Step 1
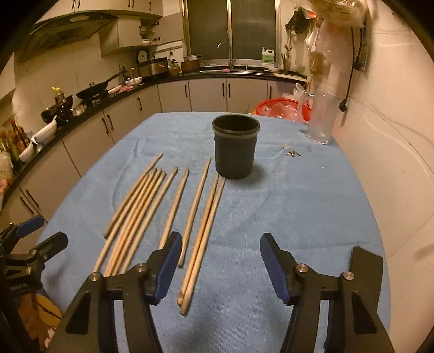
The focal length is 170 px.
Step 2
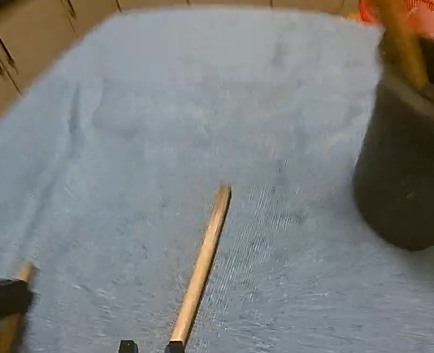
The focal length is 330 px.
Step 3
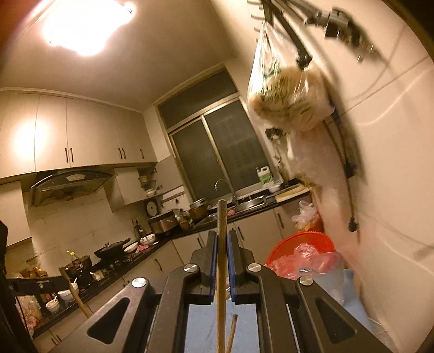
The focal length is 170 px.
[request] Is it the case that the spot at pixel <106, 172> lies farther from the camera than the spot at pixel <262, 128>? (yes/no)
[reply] No
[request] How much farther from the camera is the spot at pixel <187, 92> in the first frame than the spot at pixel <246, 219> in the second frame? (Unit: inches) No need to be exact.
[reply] 47
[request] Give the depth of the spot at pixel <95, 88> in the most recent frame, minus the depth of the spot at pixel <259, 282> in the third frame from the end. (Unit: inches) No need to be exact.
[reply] 39
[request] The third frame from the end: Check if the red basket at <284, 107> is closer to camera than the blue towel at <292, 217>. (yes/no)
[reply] No
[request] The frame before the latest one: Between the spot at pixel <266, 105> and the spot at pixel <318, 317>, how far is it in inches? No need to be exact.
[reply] 7
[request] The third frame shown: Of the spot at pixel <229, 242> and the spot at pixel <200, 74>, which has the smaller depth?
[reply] spot at pixel <229, 242>
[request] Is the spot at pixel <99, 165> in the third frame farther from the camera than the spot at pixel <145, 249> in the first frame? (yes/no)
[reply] Yes
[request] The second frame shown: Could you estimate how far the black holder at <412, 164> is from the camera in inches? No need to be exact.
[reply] 5
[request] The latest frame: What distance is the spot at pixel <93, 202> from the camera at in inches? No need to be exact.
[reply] 56
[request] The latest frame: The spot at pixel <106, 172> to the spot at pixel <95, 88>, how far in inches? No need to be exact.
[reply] 40
